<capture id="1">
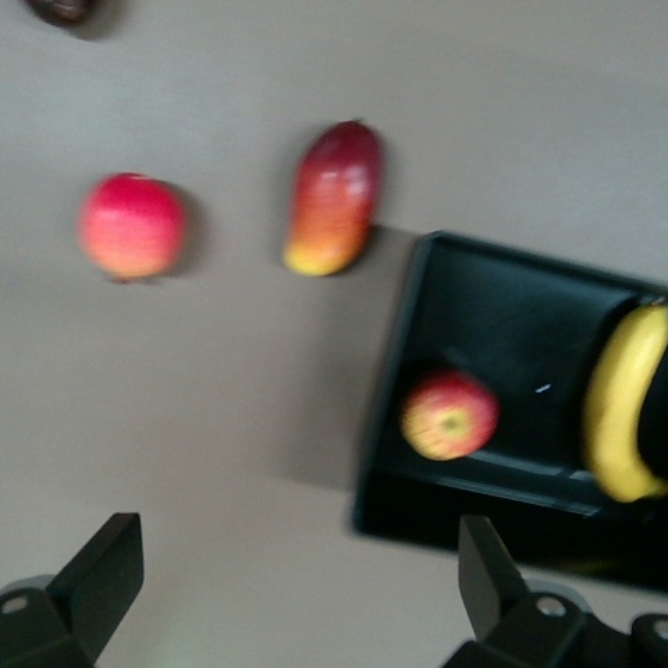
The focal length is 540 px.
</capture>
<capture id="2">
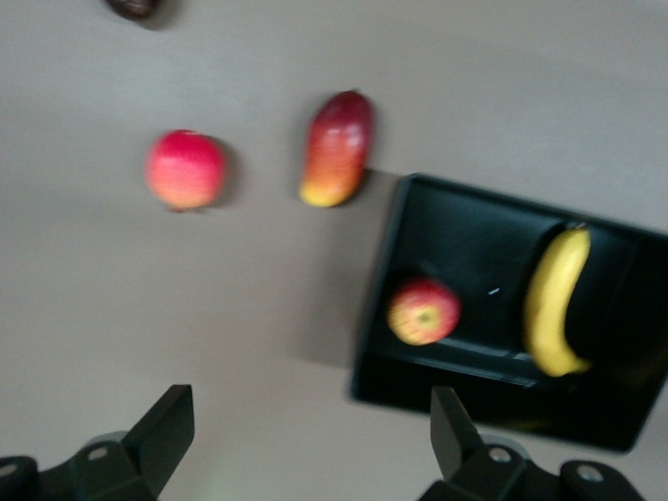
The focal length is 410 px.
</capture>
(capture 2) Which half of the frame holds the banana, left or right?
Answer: right
